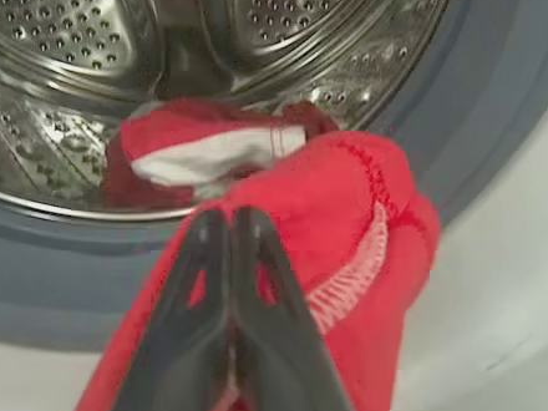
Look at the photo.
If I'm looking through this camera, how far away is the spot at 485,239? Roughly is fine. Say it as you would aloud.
Two hundred sixty-nine millimetres
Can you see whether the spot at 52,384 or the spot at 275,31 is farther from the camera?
The spot at 275,31
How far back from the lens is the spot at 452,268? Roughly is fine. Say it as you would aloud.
Two hundred seventy-nine millimetres
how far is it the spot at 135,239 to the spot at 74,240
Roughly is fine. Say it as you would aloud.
Thirty-two millimetres
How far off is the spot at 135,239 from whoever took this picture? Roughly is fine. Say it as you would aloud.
Three hundred twenty-three millimetres
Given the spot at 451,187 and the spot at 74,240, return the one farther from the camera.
The spot at 74,240
